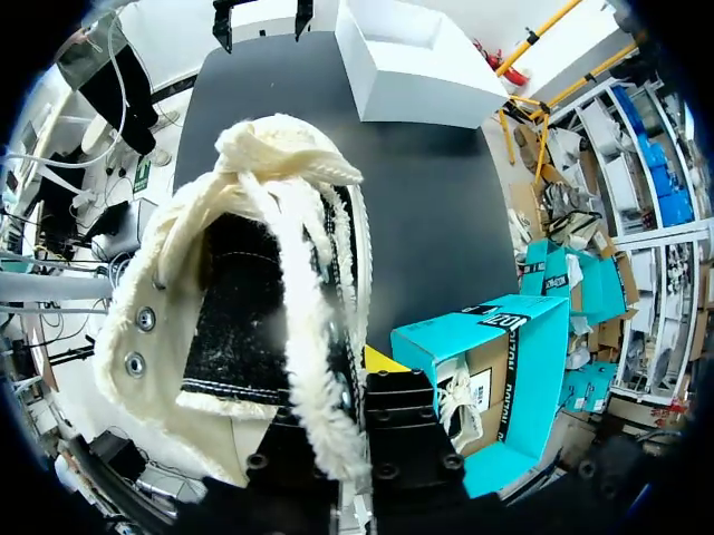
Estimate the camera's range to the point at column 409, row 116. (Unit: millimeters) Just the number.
392
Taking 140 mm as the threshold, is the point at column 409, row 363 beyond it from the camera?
Yes.
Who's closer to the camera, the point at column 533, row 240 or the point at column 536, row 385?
point at column 536, row 385
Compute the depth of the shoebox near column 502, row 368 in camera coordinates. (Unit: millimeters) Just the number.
412
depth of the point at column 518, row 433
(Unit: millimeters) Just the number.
340
